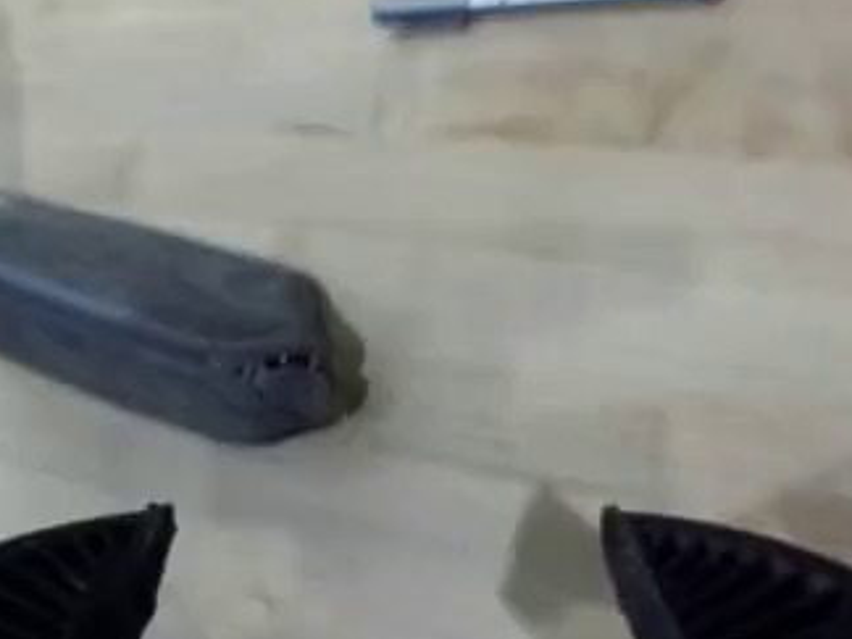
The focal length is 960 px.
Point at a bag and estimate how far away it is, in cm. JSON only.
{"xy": [119, 308], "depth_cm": 35.6}
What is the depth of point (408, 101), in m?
0.410
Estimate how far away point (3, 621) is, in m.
0.143
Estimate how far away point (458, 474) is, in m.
0.393
